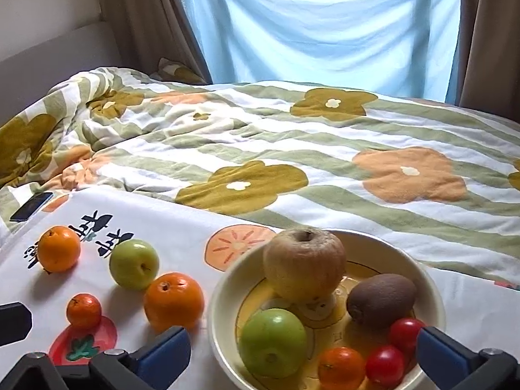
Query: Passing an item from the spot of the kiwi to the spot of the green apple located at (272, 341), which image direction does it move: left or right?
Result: left
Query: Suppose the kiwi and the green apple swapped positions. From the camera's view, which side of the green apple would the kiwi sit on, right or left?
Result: left
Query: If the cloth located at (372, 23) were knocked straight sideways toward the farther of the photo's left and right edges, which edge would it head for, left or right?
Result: left
